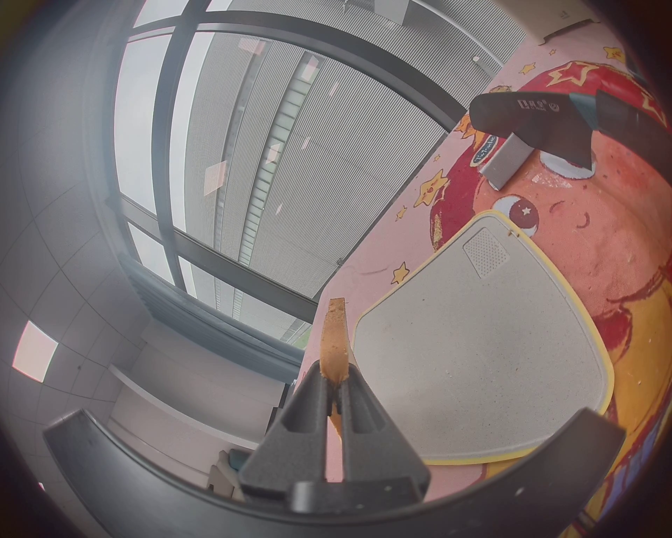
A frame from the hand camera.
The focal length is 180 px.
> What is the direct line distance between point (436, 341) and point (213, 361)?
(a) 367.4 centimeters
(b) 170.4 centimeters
a
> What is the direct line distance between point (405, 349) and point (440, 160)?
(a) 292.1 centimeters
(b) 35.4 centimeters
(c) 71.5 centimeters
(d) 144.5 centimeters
b
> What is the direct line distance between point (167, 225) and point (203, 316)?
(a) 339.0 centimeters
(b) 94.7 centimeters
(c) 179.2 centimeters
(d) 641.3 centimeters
b
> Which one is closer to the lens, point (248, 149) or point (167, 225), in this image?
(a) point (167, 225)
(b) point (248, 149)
b
